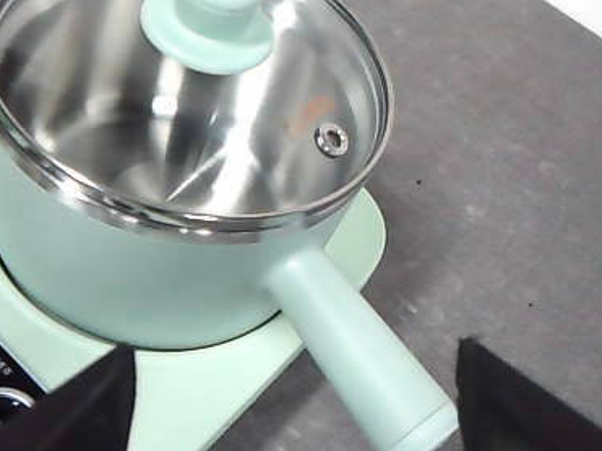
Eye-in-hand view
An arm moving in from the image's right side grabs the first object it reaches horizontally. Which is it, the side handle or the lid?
The side handle

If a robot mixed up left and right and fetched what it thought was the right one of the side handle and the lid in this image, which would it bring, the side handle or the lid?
The lid

